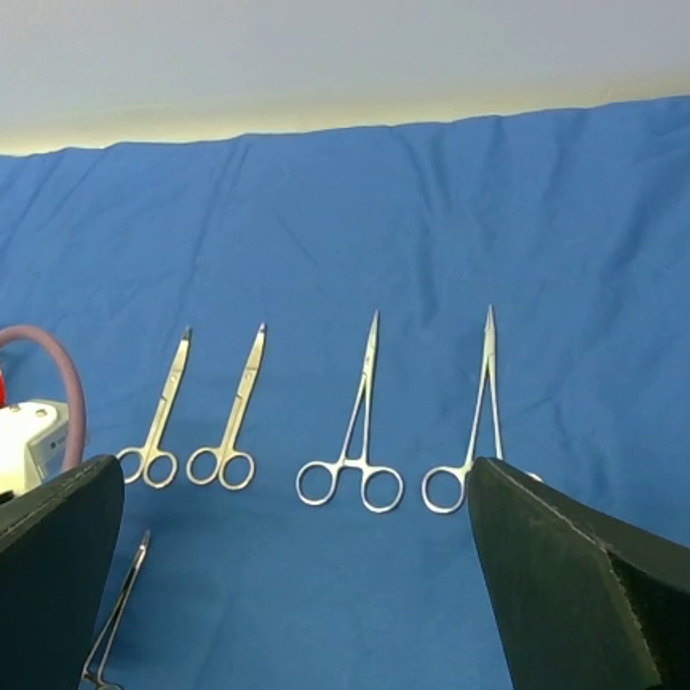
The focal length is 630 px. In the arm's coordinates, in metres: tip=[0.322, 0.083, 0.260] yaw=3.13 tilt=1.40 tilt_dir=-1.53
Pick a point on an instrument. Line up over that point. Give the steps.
Instrument: pixel (364, 398)
Going straight down, the gripper lands at: (407, 626)
Offset right in the picture: about -0.018 m
Offset up in the picture: about 0.154 m
Picture right, in the arm's axes = (cos(yaw), sin(yaw)) = (cos(3.13), sin(3.13)) = (-1.000, 0.012)
Picture up, in the arm's axes = (-sin(yaw), cos(yaw)) = (-0.012, -1.000)
Move = offset right * picture right + offset up * picture up = -0.018 * (-1.000, 0.012) + 0.154 * (-0.012, -1.000) = (0.016, -0.154) m
New position = tip + move = (0.322, 0.083) + (0.016, -0.154) = (0.338, -0.071) m
Distance to move = sqrt(0.016^2 + (-0.154)^2) = 0.155 m
Already lined up (within 0.02 m)? 0.155 >= 0.02, so no
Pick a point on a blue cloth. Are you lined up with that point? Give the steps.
Blue cloth: pixel (630, 235)
Going straight down, the gripper lands at: (407, 626)
Offset right in the picture: about 0.184 m
Offset up in the picture: about 0.262 m
Picture right, in the arm's axes = (cos(yaw), sin(yaw)) = (cos(3.13), sin(3.13)) = (-1.000, 0.012)
Picture up, in the arm's axes = (-sin(yaw), cos(yaw)) = (-0.012, -1.000)
Move = offset right * picture right + offset up * picture up = 0.184 * (-1.000, 0.012) + 0.262 * (-0.012, -1.000) = (-0.187, -0.260) m
New position = tip + move = (0.322, 0.083) + (-0.187, -0.260) = (0.135, -0.177) m
Distance to move = sqrt((-0.187)^2 + (-0.260)^2) = 0.320 m
Lined up (within 0.02 m)? 0.320 >= 0.02, so no
